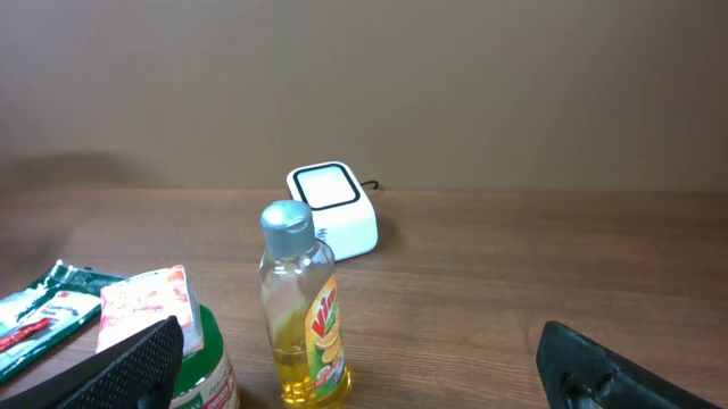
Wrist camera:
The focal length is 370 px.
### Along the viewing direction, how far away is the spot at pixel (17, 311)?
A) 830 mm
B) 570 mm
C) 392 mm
C) 392 mm

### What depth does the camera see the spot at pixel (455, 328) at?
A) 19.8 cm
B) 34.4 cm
B) 34.4 cm

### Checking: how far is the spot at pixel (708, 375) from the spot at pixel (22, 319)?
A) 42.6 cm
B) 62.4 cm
B) 62.4 cm

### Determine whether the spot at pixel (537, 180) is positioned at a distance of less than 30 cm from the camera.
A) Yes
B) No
B) No

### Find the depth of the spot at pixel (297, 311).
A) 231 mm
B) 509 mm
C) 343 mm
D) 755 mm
A) 231 mm

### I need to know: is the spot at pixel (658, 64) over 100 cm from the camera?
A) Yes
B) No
B) No

